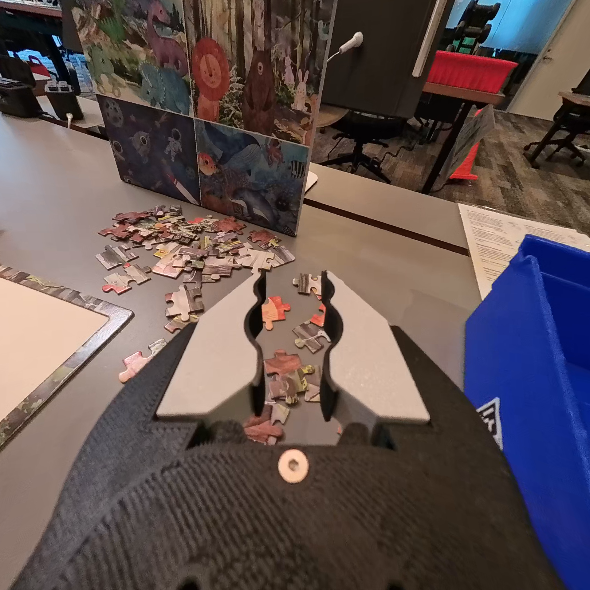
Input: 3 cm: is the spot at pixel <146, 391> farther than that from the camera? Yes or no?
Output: Yes
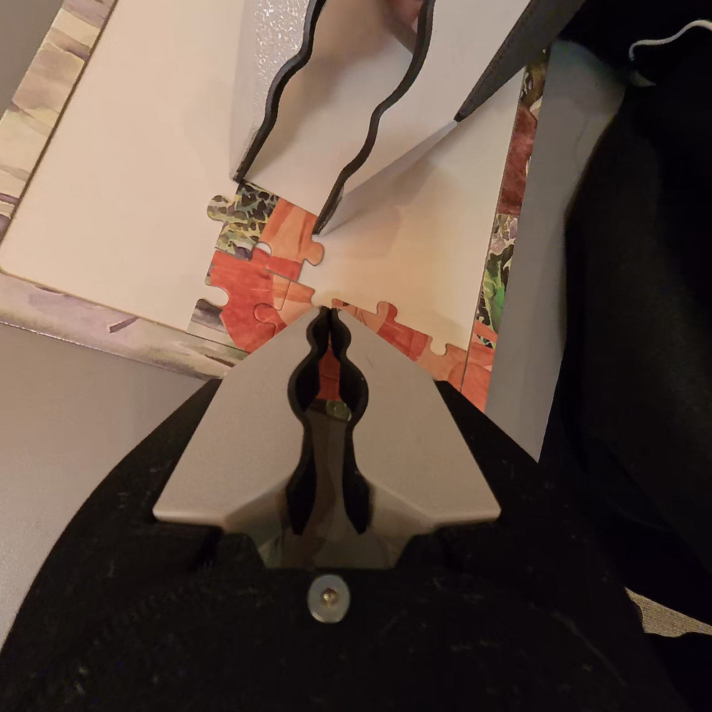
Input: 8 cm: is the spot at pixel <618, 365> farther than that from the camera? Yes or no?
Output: Yes
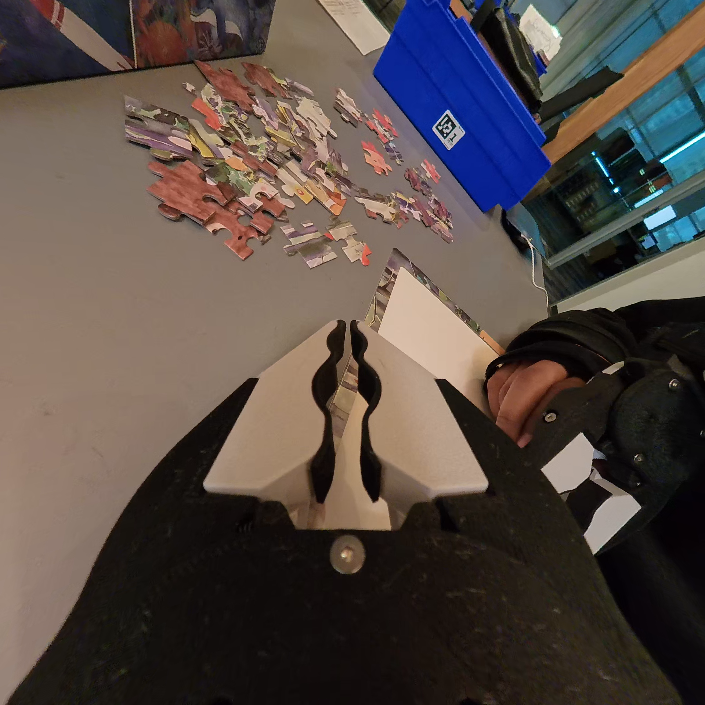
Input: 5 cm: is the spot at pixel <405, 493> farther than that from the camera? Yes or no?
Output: Yes
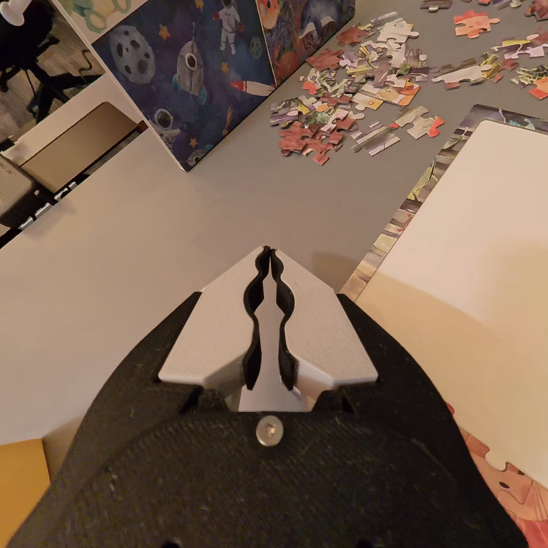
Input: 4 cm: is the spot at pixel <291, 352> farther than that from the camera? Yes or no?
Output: Yes
